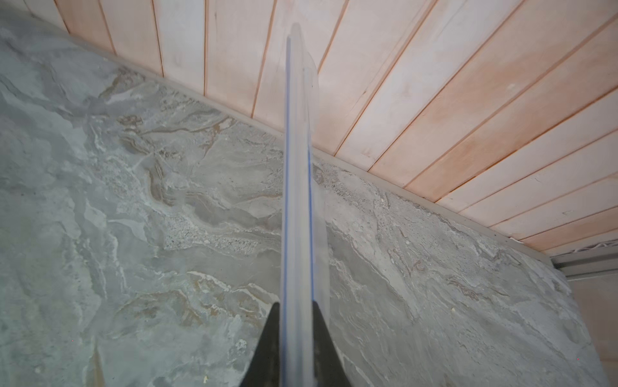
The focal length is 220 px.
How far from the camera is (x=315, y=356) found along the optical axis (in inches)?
2.54

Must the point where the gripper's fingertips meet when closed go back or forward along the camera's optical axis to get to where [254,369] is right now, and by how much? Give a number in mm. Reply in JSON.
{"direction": "back", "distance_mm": 34}

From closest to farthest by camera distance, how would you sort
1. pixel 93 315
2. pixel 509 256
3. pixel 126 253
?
pixel 93 315 < pixel 126 253 < pixel 509 256

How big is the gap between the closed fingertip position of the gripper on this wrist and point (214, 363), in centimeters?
13.8

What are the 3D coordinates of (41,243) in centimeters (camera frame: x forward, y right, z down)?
(18.3, -21.6, 4.2)

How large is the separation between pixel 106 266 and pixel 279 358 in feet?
0.665

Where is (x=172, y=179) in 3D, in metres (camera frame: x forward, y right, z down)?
(0.242, -0.139, -0.012)

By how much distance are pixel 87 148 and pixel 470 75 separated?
0.432 meters

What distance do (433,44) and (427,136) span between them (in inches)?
4.50

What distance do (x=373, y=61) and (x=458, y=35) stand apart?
8.5cm

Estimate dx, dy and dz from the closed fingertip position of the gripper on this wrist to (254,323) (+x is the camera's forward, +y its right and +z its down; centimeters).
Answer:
(10.7, -4.0, 6.5)

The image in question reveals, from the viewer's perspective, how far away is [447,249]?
0.320 meters

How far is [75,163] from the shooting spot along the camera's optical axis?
220 mm

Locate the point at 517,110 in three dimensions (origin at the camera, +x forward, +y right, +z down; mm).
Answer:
(259, 266, -90)

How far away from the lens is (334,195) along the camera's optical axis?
0.991 feet

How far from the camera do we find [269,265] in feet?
0.756

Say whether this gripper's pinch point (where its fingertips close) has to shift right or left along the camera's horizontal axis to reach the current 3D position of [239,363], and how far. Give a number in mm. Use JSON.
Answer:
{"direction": "left", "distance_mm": 49}

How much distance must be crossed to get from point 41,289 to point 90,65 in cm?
26.0

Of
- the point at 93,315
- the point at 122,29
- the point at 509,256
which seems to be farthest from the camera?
the point at 509,256

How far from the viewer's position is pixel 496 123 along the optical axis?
27.5cm

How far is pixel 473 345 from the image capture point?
260 millimetres

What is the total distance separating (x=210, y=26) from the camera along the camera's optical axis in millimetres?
279

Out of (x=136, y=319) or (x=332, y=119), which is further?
(x=332, y=119)

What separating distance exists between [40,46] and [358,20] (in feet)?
1.291

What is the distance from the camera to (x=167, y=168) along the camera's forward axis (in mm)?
247

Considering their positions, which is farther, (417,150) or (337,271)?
(417,150)
